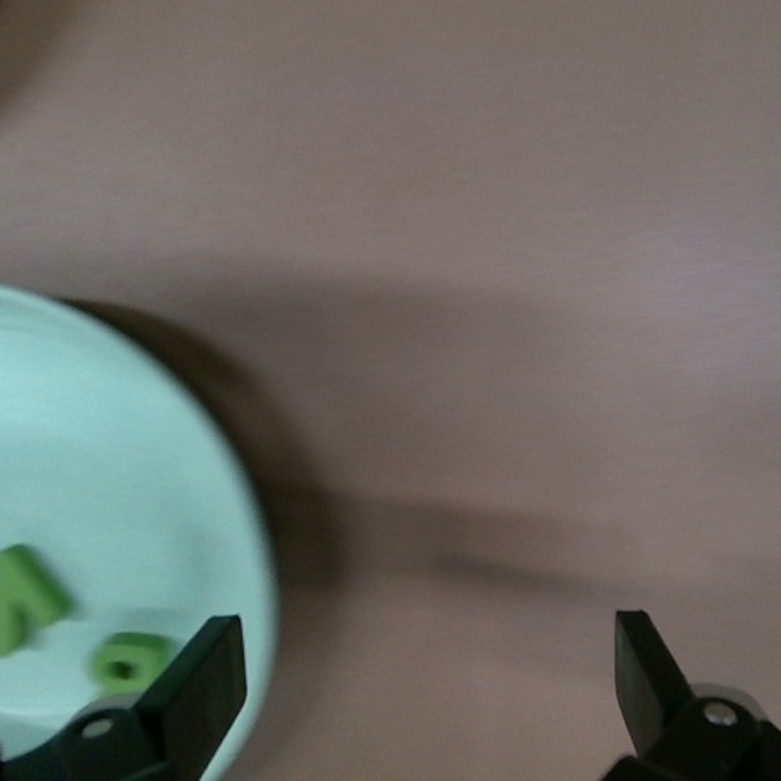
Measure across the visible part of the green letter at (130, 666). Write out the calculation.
True size ≈ 2.1 cm
Edge pixels: (130, 633), (130, 692)
Size in pixels = 692 - 633 = 59 px
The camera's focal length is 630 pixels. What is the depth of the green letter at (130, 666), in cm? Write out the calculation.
Distance from the camera = focal length * true size / size in pixels = 630 * 2.1 / 59 = 22.4 cm
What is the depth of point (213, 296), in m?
0.209
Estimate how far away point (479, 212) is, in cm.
20.3
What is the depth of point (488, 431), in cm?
21.3
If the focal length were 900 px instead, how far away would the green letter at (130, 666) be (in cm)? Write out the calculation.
Distance from the camera = focal length * true size / size in pixels = 900 * 2.1 / 59 = 32.0 cm
